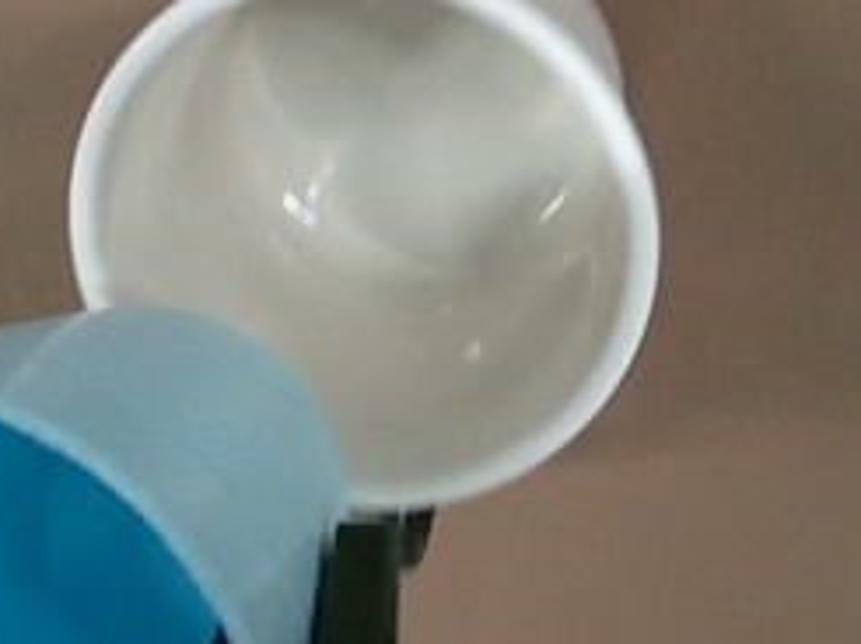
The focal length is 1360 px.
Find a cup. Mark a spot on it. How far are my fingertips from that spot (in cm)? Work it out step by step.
Where the fingertips would meet: pixel (321, 639), depth ~ 16.4 cm
Cup: pixel (369, 155), depth ~ 29.2 cm
Forward = object depth - fingertip depth = 29.2 - 16.4 = 12.8 cm
Right of the fingertips ~ 0.2 cm
Down from the fingertips ~ -5.6 cm
Straight-line distance = sqrt(forward**2 + right**2 + down**2) = sqrt(12.8**2 + 0.2**2 + (-5.6)**2) = 14.0 cm
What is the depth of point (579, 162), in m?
0.284
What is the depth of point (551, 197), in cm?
28.8
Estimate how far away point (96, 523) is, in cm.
19.7
